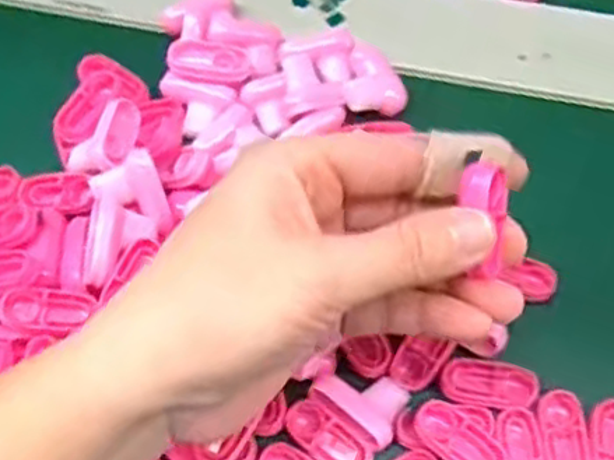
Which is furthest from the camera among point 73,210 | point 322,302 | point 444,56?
point 444,56

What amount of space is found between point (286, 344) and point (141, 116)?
0.17m

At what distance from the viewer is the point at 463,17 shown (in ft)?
1.30

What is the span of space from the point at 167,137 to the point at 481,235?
0.491 feet

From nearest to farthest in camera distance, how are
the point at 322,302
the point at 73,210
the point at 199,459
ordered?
the point at 322,302 < the point at 199,459 < the point at 73,210

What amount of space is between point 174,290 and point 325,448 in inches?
4.02

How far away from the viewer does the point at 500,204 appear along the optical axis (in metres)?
0.25

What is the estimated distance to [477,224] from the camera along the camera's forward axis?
0.24m

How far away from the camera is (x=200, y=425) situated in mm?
249

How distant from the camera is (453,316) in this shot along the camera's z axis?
253mm

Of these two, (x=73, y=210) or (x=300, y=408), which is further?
(x=73, y=210)

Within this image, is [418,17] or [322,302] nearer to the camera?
[322,302]

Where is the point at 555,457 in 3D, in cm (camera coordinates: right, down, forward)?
(8.6, 7.9, 29.4)

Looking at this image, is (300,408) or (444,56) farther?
(444,56)

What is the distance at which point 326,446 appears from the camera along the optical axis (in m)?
0.30

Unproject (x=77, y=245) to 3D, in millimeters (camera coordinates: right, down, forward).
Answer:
(-89, 6, 339)

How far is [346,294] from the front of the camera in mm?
228

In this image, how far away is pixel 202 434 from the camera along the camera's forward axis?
25.0 cm

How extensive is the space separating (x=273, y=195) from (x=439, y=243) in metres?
0.05

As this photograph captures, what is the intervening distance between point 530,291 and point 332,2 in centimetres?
16.6

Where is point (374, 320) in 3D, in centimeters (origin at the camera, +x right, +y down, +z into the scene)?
(2.1, 2.8, 26.7)

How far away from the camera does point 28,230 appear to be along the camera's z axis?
33.2 cm

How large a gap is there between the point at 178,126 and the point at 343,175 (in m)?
0.11
